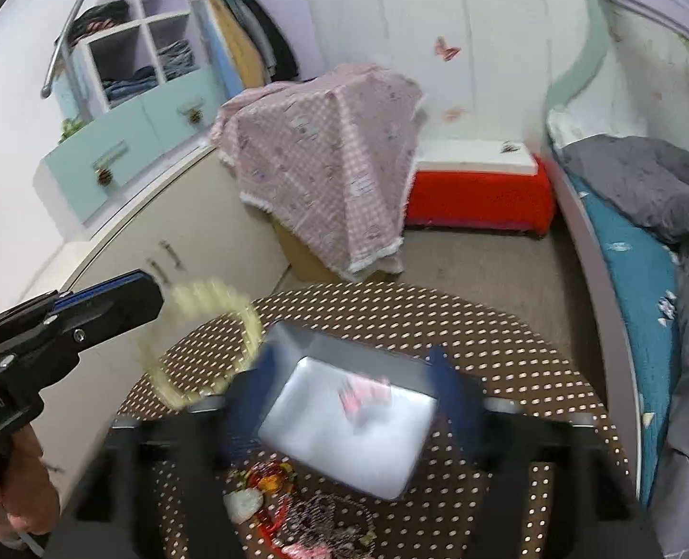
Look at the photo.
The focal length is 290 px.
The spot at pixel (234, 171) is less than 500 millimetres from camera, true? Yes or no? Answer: no
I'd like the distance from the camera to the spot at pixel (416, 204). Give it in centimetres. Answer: around 130.9 centimetres
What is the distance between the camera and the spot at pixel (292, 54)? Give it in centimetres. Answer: around 109.0 centimetres
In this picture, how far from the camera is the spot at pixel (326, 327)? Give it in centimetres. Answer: around 30.9 centimetres
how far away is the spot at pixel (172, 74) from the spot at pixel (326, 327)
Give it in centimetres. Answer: around 107.3 centimetres
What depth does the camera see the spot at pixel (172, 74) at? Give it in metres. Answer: around 0.728 metres
